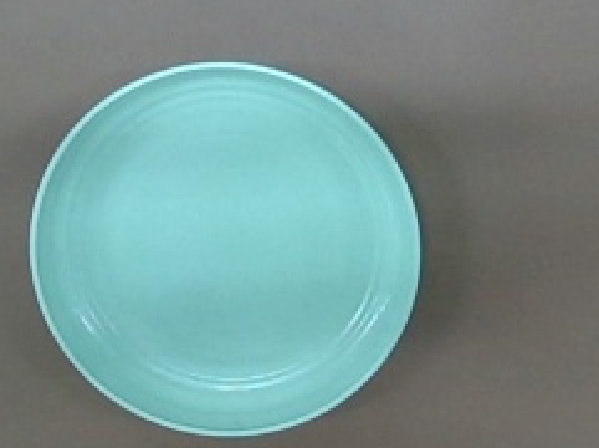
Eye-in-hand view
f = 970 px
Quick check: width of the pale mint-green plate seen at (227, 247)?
Approx. 7.7 inches.
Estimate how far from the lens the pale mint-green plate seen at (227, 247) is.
Approx. 20.1 inches.
